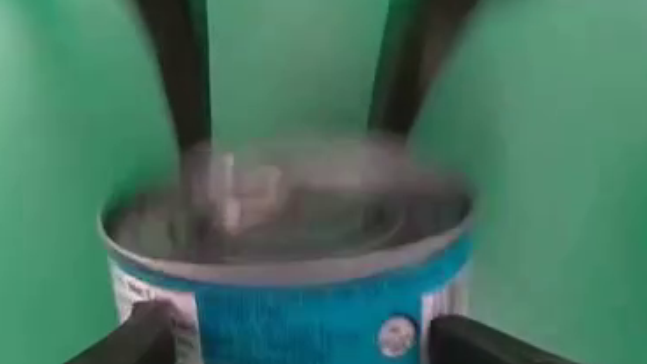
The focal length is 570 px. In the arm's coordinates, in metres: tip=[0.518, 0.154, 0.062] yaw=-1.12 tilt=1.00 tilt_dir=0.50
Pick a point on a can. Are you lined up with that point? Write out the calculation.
Can: at (308, 271)
Going straight down, the gripper lands at: (308, 327)
Offset right in the picture ≈ 0.000 m
Offset up in the picture ≈ 0.004 m
Picture right, in the arm's axes = (cos(yaw), sin(yaw)) = (cos(-1.12), sin(-1.12)) = (0.436, -0.900)
Picture up, in the arm's axes = (-sin(yaw), cos(yaw)) = (0.900, 0.436)
Move = offset right * picture right + offset up * picture up = 0.000 * (0.436, -0.900) + 0.004 * (0.900, 0.436) = (0.004, 0.002) m
Goal = tip + move = (0.518, 0.154) + (0.004, 0.002) = (0.522, 0.156) m
Distance to move = sqrt(0.004^2 + 0.002^2) = 0.004 m
Lined up (within 0.02 m)? 0.004 < 0.02, so yes
